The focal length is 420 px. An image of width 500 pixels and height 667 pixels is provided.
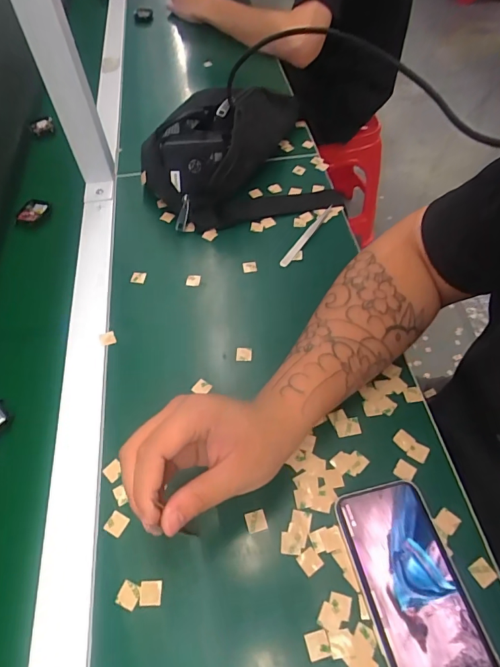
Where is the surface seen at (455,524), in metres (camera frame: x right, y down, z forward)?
(0.164, 0.152, 0.334)

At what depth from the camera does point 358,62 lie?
1078 millimetres

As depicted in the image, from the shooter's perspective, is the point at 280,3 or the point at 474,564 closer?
the point at 474,564

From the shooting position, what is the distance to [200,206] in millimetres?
538

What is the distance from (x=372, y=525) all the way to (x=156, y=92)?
942 mm

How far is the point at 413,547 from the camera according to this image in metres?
0.317

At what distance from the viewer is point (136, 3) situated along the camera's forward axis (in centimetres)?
104.7

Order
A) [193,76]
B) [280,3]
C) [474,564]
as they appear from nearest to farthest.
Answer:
[474,564] < [193,76] < [280,3]

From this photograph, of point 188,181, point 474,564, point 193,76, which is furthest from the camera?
point 193,76

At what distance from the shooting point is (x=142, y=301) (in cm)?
47.5

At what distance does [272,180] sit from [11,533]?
911 mm

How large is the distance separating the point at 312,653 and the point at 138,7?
1.293 metres

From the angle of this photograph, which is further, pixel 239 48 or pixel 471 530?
pixel 239 48

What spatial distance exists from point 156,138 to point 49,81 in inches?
5.40

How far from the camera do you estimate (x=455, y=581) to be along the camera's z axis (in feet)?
0.998

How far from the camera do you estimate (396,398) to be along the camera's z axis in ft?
1.308

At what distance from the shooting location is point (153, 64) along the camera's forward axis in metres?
0.905

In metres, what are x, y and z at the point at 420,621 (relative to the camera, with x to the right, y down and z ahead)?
(0.118, 0.199, 0.290)

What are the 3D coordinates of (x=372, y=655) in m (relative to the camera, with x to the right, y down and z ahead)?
(0.084, 0.220, 0.287)

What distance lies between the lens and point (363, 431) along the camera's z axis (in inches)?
14.95

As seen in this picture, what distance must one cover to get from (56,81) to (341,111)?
0.881 m

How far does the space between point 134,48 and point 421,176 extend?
1247mm

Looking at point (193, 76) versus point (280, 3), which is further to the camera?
point (280, 3)
